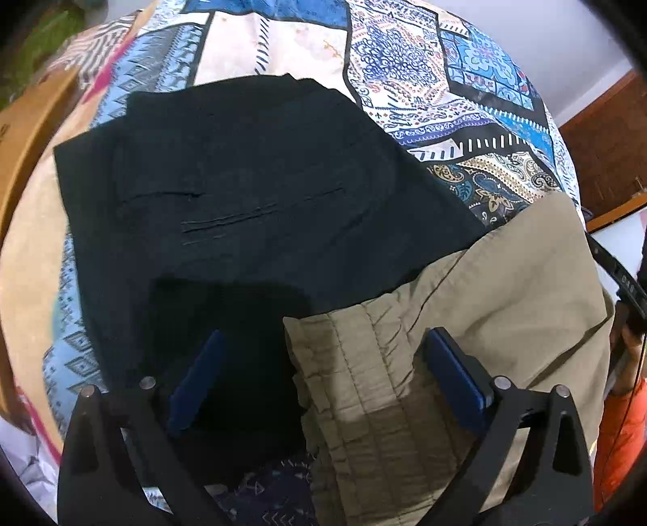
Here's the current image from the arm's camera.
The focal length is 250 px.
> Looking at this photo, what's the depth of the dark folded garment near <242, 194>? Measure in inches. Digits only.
5
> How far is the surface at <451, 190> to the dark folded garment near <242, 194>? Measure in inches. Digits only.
5
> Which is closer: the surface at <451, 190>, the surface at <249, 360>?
surface at <249, 360>
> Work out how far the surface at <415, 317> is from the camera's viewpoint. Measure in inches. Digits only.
4
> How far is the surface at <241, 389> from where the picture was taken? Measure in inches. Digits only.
4
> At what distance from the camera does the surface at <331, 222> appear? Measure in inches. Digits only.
6
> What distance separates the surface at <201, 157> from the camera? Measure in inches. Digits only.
5
